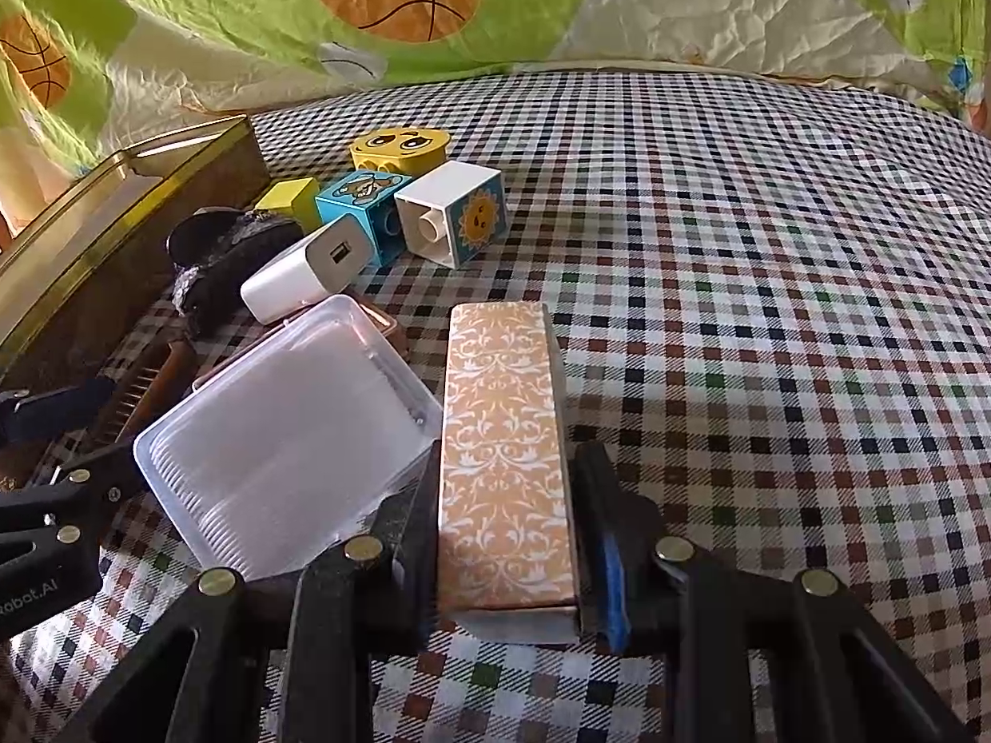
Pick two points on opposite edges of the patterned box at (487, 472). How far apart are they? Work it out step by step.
Actual size ~ 2.3 cm
Endpoints: (442, 472), (567, 472)
Size in pixels = 567 - 442 = 125 px
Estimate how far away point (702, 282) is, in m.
0.19
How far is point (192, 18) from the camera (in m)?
0.35
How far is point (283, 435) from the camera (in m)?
0.12
